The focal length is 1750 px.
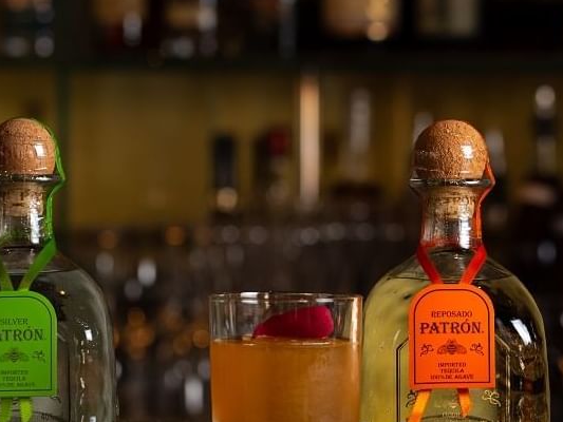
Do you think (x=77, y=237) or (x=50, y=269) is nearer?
(x=50, y=269)

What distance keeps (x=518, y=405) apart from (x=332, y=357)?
0.12 m

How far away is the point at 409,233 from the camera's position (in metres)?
2.60

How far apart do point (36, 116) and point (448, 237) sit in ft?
5.86

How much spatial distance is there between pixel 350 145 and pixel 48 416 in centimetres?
176

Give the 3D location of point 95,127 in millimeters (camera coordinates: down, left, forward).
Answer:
(-134, 297, 2820)

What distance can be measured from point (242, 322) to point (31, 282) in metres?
0.14

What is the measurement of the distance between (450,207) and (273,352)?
5.8 inches

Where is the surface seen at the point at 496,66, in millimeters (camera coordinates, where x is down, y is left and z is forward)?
(-215, -321, 2600)

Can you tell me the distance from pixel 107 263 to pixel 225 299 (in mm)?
1678

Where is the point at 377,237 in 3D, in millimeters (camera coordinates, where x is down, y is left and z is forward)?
(40, -143, 2602)

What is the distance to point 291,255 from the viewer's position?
258cm

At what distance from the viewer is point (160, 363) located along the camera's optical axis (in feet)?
8.35

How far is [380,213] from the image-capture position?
104 inches

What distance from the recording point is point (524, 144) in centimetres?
277

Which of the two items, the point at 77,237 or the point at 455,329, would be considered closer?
the point at 455,329

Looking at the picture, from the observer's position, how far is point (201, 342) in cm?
253

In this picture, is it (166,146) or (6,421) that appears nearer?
(6,421)

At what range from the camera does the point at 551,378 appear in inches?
100

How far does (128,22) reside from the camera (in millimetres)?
2655

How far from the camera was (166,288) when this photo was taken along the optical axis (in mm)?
2618
